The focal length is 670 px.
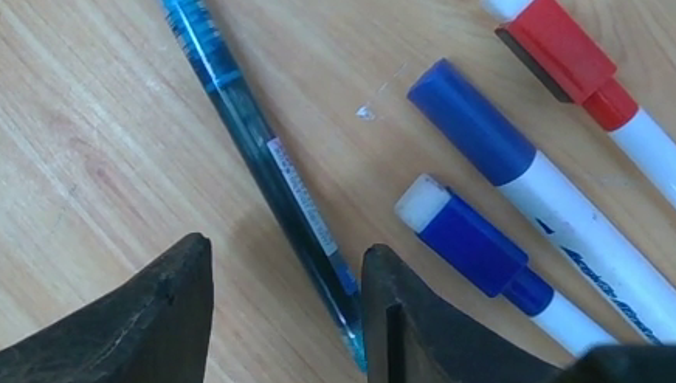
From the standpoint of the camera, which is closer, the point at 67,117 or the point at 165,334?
the point at 165,334

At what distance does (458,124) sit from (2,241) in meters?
0.117

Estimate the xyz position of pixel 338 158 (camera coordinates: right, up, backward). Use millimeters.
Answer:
(0, 8, -159)

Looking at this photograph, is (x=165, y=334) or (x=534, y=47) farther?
(x=534, y=47)

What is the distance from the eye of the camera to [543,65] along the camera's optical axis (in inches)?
5.58

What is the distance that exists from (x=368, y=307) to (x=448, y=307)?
0.034m

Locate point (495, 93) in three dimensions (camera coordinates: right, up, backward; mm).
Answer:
(36, 23, -155)

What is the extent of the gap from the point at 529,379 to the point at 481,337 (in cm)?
1.7

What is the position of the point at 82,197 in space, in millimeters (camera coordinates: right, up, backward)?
(-64, -1, -163)

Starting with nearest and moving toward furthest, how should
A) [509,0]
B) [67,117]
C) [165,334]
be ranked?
[165,334] < [509,0] < [67,117]

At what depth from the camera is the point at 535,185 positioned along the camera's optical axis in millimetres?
148

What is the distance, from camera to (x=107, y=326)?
0.301 ft

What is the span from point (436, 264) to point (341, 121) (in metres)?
0.041

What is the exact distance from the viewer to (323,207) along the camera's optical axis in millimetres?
161

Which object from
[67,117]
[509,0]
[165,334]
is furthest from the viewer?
[67,117]

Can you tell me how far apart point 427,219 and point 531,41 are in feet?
0.145

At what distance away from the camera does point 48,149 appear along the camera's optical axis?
16.2 cm

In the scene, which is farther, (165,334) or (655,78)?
(655,78)

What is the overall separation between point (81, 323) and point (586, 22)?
0.123 metres

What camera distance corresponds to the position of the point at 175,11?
147mm

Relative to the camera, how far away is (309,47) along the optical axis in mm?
155

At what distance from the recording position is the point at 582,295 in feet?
0.530

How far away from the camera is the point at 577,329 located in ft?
0.507
